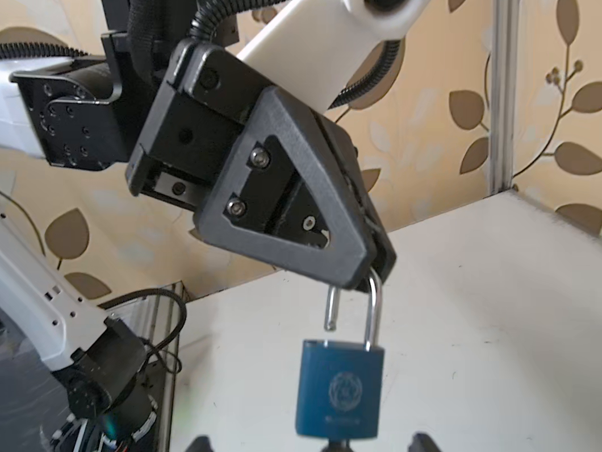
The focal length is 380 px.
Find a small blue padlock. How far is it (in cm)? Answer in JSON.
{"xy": [342, 367], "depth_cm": 11.1}
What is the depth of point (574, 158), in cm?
66.8
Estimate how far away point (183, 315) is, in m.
0.60
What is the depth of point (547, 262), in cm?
61.1
